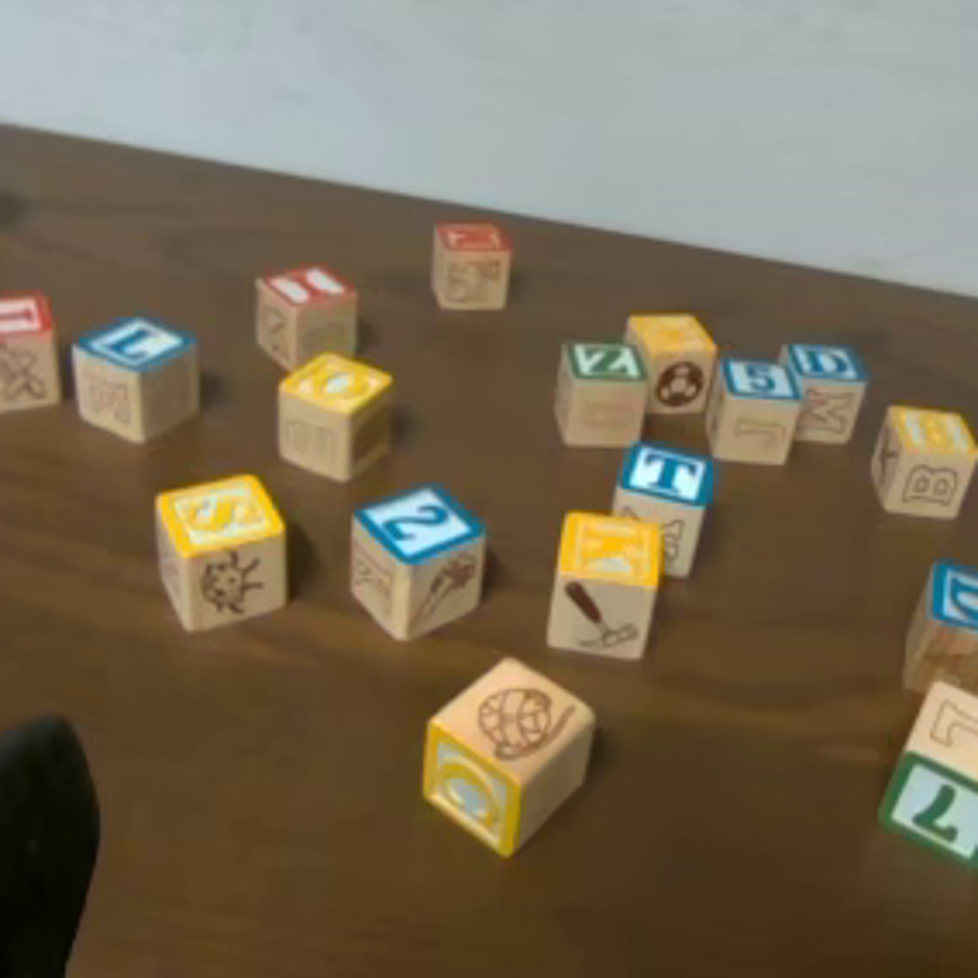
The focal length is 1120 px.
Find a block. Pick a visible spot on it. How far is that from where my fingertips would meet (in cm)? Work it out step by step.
Where the fingertips would meet: at (644, 819), depth ≈ 9.5 cm
Block: at (514, 724), depth ≈ 27.4 cm
Forward = object depth − fingertip depth = 27.4 − 9.5 = 17.9 cm
Right of the fingertips ≈ -3.2 cm
Down from the fingertips ≈ 4.3 cm
Total distance = √(forward² + right² + down²) = √(17.9² + (-3.2)² + 4.3²) = 18.7 cm
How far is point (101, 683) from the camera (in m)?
0.301
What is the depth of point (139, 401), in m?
0.382
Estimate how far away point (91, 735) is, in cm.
28.7
